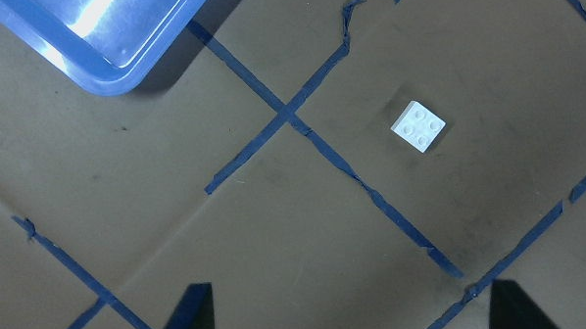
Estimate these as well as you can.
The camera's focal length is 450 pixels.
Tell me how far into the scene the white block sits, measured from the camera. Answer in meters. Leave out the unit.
0.378

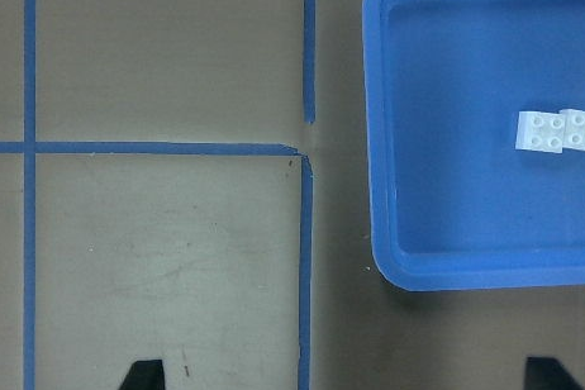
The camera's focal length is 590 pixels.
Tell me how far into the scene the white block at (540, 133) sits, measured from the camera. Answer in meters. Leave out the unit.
0.481

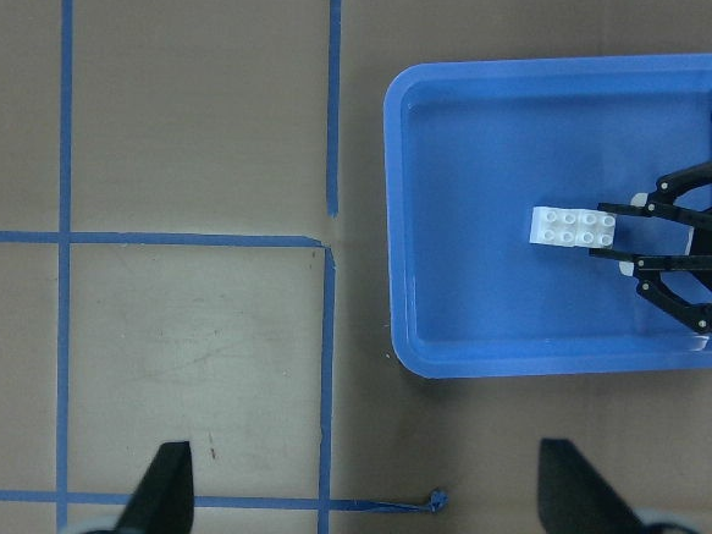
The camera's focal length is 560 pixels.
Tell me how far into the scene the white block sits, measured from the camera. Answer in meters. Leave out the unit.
0.485

